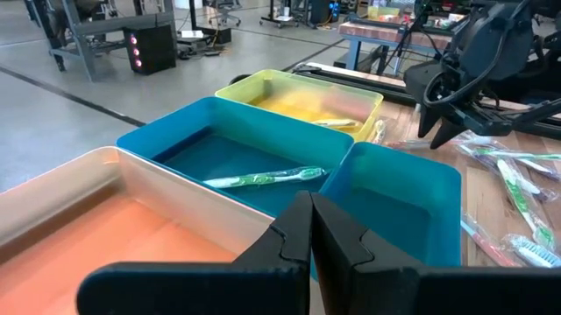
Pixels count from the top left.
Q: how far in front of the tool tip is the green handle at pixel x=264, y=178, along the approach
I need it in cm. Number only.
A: 26
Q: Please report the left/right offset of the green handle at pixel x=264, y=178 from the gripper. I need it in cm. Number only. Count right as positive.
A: -4
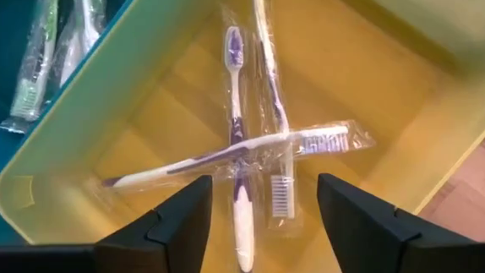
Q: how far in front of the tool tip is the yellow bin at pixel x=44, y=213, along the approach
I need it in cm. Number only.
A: 5
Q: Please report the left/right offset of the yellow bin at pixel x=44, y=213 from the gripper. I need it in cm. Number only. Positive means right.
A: -14
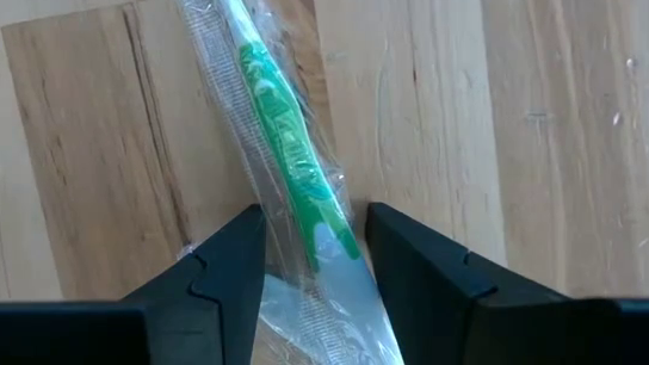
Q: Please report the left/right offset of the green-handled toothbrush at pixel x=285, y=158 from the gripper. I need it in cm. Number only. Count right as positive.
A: -1
